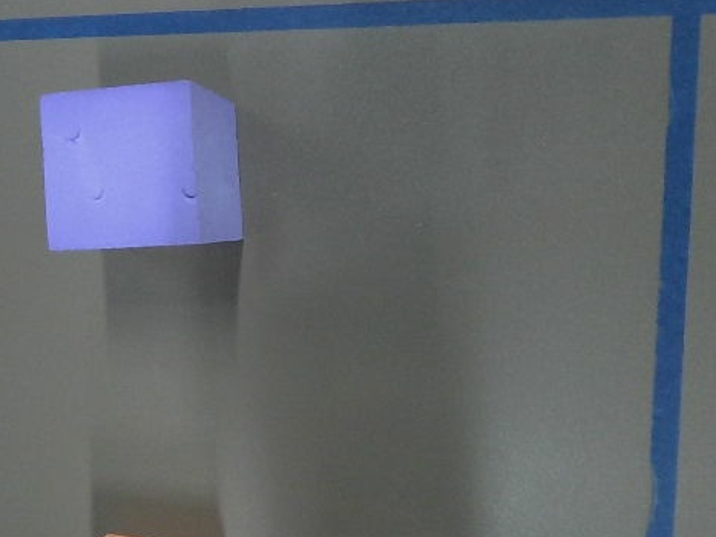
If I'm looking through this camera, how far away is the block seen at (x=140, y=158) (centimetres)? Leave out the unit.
26.4

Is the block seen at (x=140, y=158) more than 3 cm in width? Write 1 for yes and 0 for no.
1

